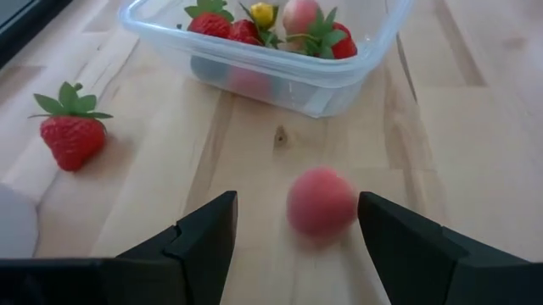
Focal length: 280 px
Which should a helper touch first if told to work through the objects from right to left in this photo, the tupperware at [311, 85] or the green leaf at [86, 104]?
the tupperware
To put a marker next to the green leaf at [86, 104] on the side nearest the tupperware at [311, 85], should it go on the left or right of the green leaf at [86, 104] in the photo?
right
